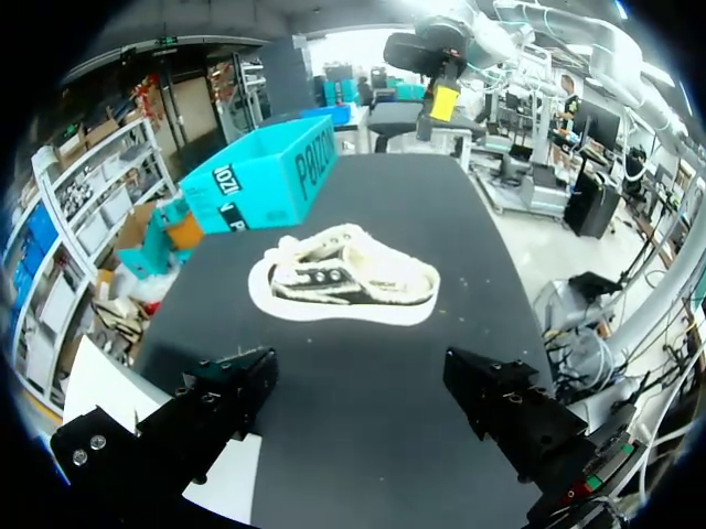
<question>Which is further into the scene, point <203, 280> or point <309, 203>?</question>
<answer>point <309, 203></answer>
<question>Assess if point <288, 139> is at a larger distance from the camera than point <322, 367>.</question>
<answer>Yes.</answer>
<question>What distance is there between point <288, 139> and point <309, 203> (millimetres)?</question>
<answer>373</answer>
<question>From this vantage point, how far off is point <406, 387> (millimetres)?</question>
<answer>235</answer>
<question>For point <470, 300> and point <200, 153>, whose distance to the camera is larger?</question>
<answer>point <200, 153></answer>
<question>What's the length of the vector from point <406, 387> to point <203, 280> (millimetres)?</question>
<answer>409</answer>
